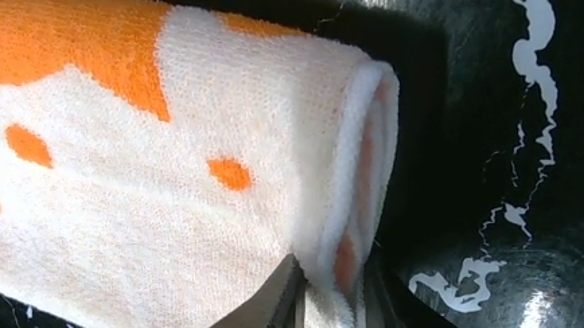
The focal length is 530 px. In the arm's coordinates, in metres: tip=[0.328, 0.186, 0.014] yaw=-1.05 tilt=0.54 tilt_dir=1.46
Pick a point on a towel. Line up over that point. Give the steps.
Towel: pixel (121, 159)
Where the gripper would land: (334, 267)
Gap right in the picture ≈ -0.058 m
Gap up in the picture ≈ 0.029 m
Picture right, in the arm's axes = (cos(yaw), sin(yaw)) = (cos(-1.05), sin(-1.05)) = (0.498, -0.867)
Picture up, in the arm's axes = (-sin(yaw), cos(yaw)) = (0.867, 0.498)
Move = gap right · picture right + gap up · picture up = -0.058 · (0.498, -0.867) + 0.029 · (0.867, 0.498) = (-0.004, 0.065) m
New position = tip + move = (0.328, 0.186) + (-0.004, 0.065) = (0.324, 0.251) m
Length of the move = √((-0.004)² + 0.065²) = 0.065 m
Already lined up (within 0.02 m)? 0.065 ≥ 0.02, so no
